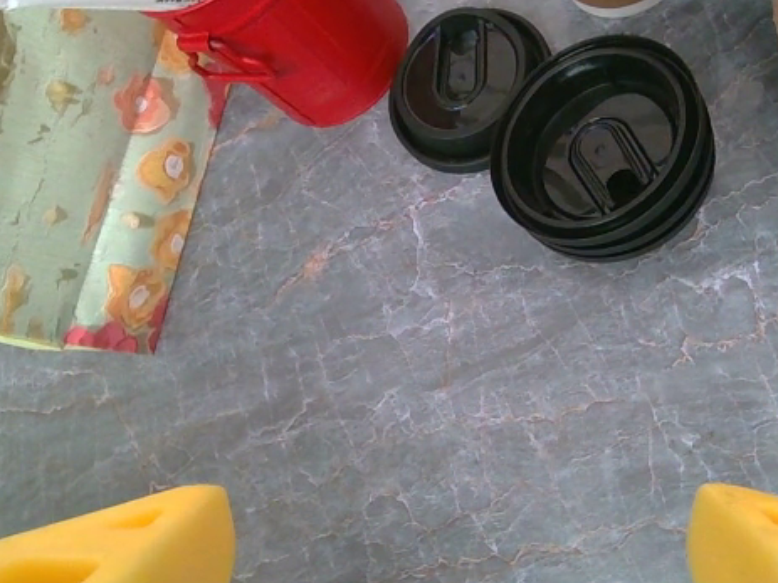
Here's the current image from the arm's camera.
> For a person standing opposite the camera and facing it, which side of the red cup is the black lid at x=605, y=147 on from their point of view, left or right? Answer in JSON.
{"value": "left"}
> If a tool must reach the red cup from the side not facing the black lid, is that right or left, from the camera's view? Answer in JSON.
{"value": "left"}
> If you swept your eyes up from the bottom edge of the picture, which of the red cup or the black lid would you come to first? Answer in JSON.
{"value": "the black lid"}
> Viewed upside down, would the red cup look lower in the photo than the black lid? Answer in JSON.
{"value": "yes"}
